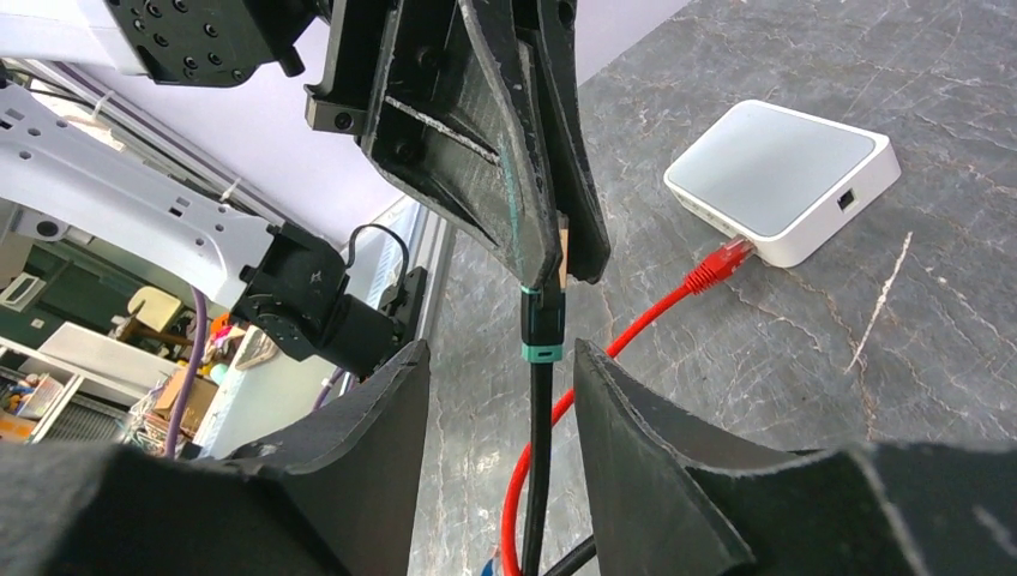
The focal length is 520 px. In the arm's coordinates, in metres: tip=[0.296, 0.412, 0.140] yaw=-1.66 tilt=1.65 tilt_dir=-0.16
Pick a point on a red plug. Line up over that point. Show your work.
Red plug: pixel (722, 263)
Where the gripper would land: (517, 361)
Error right in the picture ≈ 0.047 m
Error up in the picture ≈ 0.098 m
Picture right, in the arm's axes = (cos(yaw), sin(yaw)) = (cos(-1.66), sin(-1.66)) = (-0.089, -0.996)
Picture up, in the arm's axes = (-sin(yaw), cos(yaw)) = (0.996, -0.089)
Move = error right * picture right + error up * picture up = 0.047 * (-0.089, -0.996) + 0.098 * (0.996, -0.089) = (0.093, -0.056) m
New position = tip + move = (0.296, 0.412) + (0.093, -0.056) = (0.389, 0.356) m
Distance to move = sqrt(0.093^2 + (-0.056)^2) = 0.109 m
Lined up before the move (within 0.02 m)? 0.109 >= 0.02, so no
